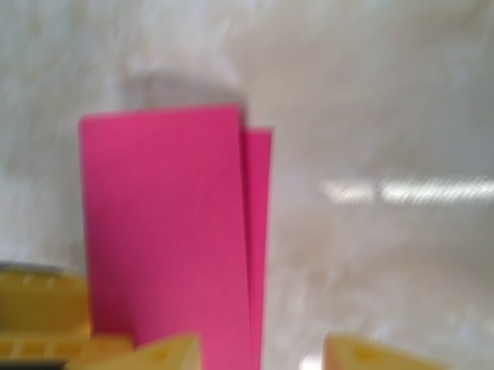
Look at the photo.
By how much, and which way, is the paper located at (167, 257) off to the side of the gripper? left: 1.5 inches
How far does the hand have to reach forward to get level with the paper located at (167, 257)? 2.9 inches
